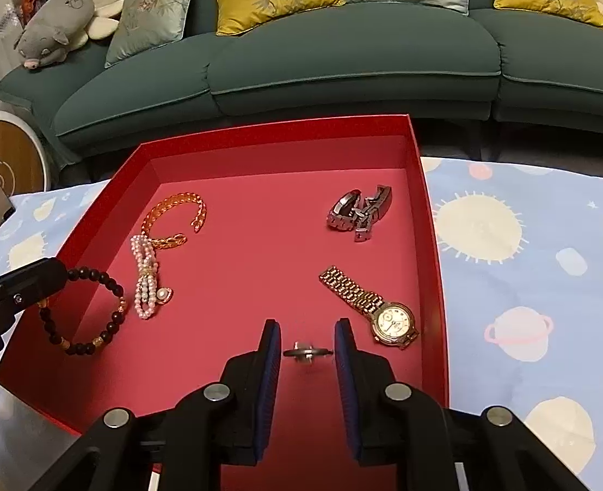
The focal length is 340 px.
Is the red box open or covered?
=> Open
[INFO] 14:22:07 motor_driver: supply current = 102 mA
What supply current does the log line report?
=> 102 mA
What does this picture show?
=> It shows black robot grippers at a red box of jewellery and watches, with a green sofa in the background.
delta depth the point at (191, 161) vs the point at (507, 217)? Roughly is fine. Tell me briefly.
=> 9 cm more distance.
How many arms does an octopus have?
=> An octopus has eight arms.
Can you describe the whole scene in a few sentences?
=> A red, open-topped box holding watches, bracelets and other jewellery sits on a pale blue cloth printed with planets and suns. Black gripper jaws reach in from the bottom of the view, and another dark gripper at the left is by a dark beaded bracelet. Behind the box is a green sofa with cushions and a grey plush toy.
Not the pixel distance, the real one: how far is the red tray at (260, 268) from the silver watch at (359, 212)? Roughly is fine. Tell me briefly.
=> ~7 cm
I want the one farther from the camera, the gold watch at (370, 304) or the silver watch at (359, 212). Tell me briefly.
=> That's the silver watch.
